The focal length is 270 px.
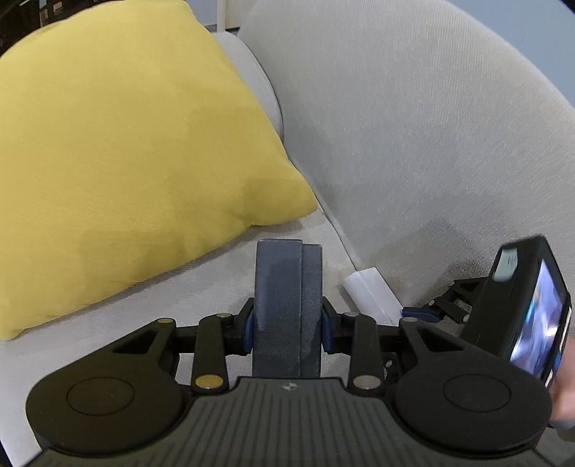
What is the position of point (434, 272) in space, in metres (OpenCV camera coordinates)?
(0.141, 0.034, 0.234)

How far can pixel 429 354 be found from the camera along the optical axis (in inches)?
2.65

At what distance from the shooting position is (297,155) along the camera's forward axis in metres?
0.332

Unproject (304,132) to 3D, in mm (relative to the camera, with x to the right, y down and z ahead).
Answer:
(19, -126, 311)

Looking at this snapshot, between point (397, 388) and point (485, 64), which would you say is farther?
point (485, 64)

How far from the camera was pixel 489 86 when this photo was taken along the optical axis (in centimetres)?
15.1

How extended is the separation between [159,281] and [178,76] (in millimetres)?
201

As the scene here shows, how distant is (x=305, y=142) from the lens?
31.4 cm

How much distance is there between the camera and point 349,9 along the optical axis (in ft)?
0.710

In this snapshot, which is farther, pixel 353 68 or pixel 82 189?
pixel 353 68

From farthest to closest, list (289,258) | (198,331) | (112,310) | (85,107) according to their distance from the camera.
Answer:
1. (112,310)
2. (85,107)
3. (289,258)
4. (198,331)

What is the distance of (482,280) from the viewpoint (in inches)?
7.34

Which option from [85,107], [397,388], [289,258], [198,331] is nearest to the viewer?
[397,388]

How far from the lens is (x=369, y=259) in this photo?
0.294 metres

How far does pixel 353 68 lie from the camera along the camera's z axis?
237 millimetres

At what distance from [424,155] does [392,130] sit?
4.0 centimetres

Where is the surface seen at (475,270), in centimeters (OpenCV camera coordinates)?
(16.6, 2.9, 19.8)

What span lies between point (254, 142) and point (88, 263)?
0.611ft

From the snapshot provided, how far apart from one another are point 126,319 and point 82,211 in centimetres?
11.9

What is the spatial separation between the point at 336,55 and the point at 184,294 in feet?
0.981

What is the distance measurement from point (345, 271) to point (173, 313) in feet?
0.633

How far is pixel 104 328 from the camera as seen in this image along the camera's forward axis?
0.222 metres

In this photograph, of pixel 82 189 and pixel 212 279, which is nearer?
pixel 82 189
